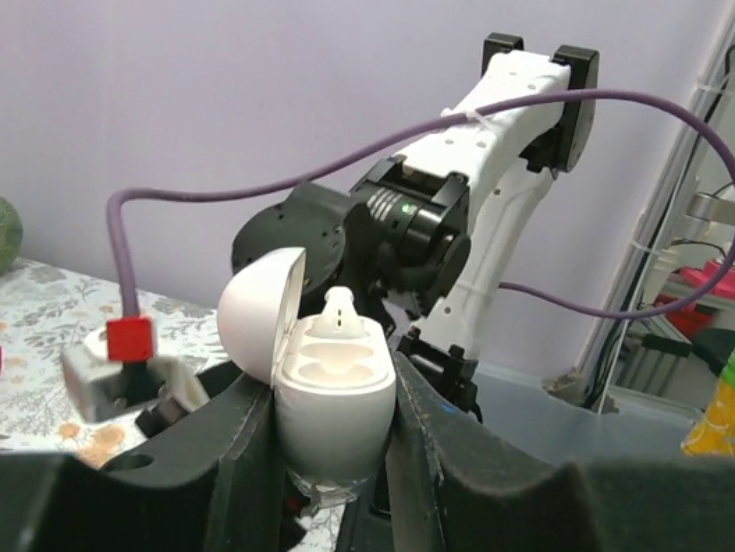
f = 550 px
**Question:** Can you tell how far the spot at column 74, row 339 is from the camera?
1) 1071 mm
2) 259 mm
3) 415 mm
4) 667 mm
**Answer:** 4) 667 mm

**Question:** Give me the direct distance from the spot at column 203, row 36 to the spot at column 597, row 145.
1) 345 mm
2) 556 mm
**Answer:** 2) 556 mm

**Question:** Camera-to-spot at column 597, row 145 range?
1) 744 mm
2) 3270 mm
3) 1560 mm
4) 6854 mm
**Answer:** 1) 744 mm

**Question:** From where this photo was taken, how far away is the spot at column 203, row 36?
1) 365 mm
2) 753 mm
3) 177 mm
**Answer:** 2) 753 mm

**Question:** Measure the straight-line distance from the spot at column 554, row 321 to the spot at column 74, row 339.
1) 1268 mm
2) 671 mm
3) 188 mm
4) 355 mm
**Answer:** 2) 671 mm

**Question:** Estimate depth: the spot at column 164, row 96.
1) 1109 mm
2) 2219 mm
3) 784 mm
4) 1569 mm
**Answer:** 3) 784 mm

